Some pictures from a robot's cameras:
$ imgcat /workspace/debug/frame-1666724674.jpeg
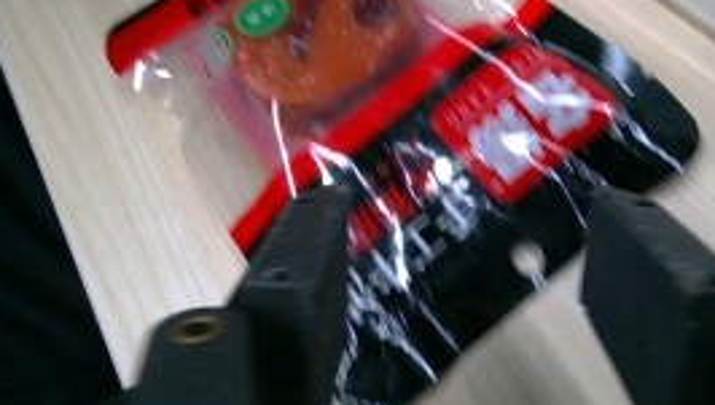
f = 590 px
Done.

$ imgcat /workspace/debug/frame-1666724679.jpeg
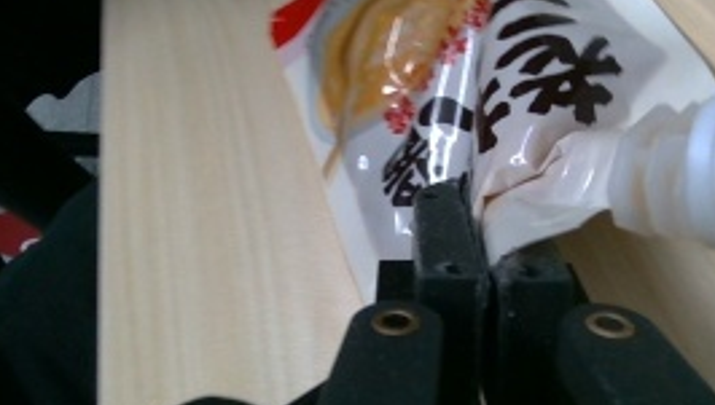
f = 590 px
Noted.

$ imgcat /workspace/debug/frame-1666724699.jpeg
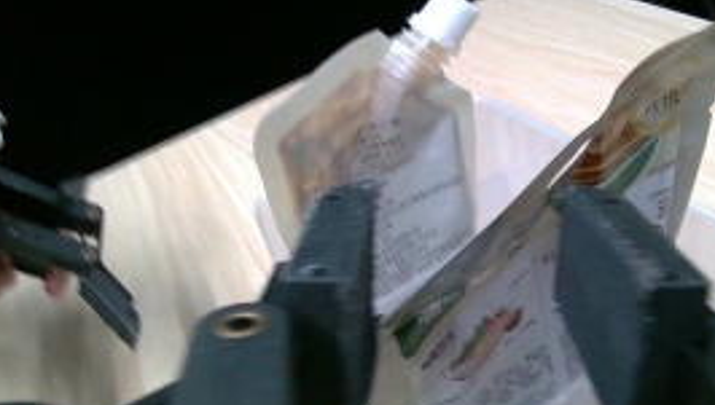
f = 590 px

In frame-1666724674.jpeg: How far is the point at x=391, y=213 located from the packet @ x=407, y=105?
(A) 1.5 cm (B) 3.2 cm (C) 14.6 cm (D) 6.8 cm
B
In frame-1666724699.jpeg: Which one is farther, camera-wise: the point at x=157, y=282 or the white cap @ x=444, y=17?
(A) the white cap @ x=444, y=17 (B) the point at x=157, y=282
B
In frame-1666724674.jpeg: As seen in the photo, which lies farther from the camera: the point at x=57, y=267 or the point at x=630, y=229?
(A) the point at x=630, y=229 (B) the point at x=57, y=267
B
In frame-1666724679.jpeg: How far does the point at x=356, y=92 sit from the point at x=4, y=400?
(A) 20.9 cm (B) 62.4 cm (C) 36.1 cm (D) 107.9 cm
A
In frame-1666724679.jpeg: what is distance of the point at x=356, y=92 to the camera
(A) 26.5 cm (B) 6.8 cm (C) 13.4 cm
C
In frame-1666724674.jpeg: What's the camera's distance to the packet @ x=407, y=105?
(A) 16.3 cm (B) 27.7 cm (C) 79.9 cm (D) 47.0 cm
A
